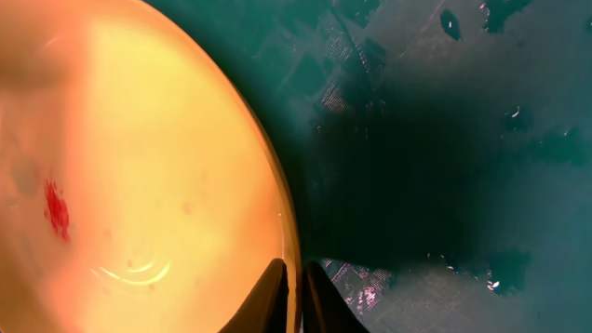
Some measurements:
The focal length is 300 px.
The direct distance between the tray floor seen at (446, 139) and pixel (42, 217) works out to 0.181 m.
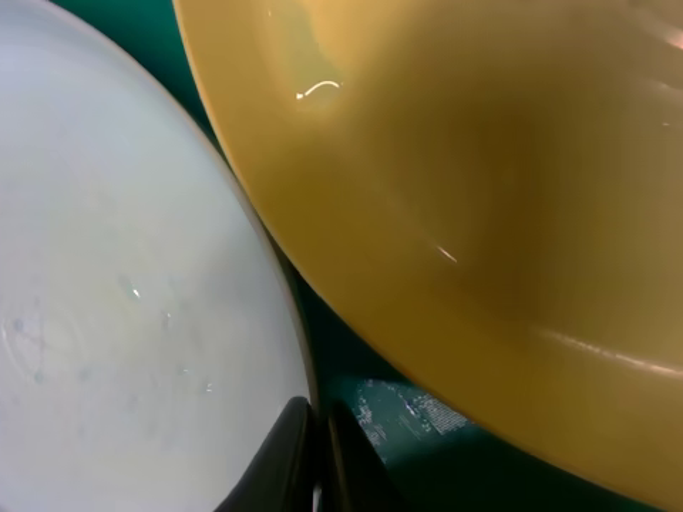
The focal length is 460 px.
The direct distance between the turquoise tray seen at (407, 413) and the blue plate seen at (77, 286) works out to 0.095 m.
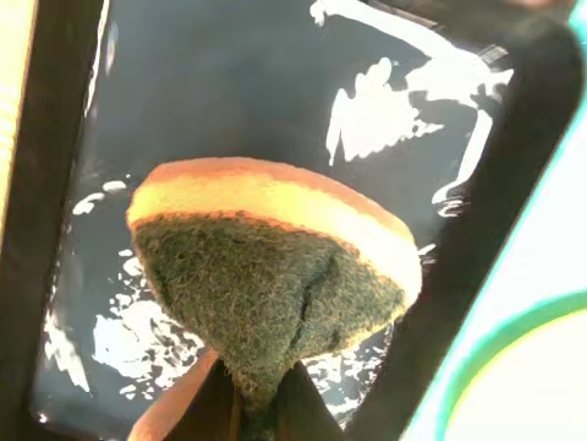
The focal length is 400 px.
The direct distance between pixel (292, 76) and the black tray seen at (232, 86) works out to 0.025 m.
